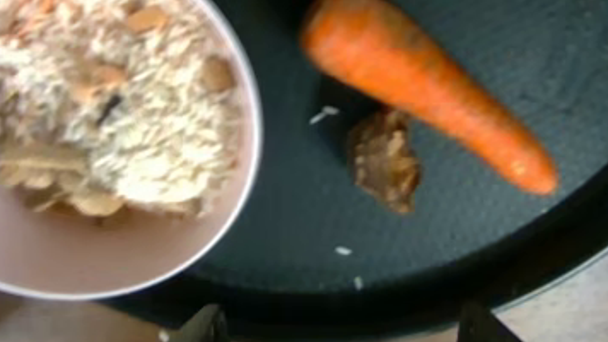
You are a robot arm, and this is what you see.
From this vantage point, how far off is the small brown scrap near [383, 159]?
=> Depth: 21.4 cm.
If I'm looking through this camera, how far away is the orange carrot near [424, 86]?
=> The orange carrot near [424, 86] sits about 19.3 cm away.
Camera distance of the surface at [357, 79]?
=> I'd estimate 19.1 cm.
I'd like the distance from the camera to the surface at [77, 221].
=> The surface at [77, 221] sits about 21.1 cm away.
